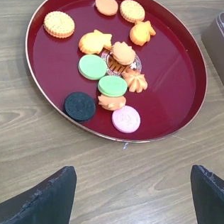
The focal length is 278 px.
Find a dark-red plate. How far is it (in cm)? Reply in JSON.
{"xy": [179, 73], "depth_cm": 49.4}
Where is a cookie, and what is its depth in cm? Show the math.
Position in the image: (113, 84)
Opposite edges: (98, 86), (127, 86)
Size in pixels = 127 − 98 = 29 px
Real size ≈ 4.5 cm
Distance from the camera = focal length × real size / size in pixels = 278 × 4.5 / 29 = 43.1 cm
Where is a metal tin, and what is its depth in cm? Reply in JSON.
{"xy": [223, 55], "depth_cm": 51.2}
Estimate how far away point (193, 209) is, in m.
0.41
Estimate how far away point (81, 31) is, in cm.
45.5
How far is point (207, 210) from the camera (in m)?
0.12
